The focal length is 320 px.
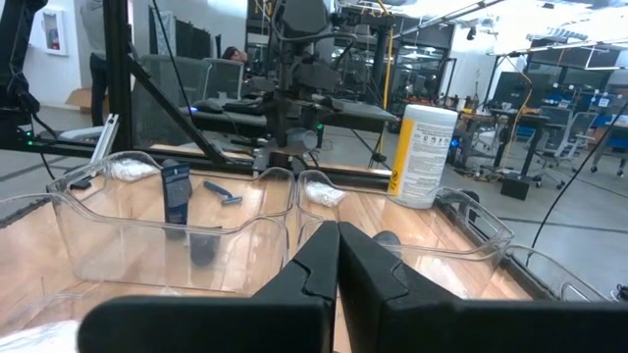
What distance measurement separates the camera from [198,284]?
1.166 ft

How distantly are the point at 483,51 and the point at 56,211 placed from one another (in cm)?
580.4

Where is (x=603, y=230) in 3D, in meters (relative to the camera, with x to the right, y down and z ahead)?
(3.208, 0.560, 3.457)

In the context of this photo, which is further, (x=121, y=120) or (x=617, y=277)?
(x=617, y=277)

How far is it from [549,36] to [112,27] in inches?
233.37

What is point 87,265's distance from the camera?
0.344 meters

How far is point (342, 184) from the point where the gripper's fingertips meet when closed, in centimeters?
68.4

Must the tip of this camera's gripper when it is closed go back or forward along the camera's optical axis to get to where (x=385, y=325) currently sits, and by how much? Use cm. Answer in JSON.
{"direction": "back", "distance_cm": 5.1}

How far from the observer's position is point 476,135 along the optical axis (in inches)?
189.38

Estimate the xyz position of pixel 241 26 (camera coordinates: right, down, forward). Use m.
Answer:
(-0.961, -2.113, 4.379)

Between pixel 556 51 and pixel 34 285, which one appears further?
pixel 556 51

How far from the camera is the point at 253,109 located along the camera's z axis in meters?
1.221

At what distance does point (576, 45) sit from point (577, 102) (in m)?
0.840

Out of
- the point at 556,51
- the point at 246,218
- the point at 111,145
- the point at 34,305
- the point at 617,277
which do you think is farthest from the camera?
the point at 556,51

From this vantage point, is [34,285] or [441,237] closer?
[34,285]

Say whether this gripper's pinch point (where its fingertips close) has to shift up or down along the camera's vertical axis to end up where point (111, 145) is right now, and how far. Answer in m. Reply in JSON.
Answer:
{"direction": "up", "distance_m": 0.094}

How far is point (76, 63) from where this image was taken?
430.6cm

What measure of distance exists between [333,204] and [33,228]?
46.6 centimetres

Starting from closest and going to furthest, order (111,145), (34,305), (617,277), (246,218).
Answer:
(34,305)
(246,218)
(111,145)
(617,277)

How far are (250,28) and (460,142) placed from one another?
11.310 ft

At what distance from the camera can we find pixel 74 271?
35.0 cm

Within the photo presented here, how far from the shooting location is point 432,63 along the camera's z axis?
4.952 m

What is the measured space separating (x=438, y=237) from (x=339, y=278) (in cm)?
53.8

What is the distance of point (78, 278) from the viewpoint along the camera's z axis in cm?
35.0

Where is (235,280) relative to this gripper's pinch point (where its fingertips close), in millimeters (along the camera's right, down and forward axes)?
(-95, 95, 249)

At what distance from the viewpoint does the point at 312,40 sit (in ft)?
1.564

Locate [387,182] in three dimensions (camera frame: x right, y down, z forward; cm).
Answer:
(19.1, 0.8, 80.4)
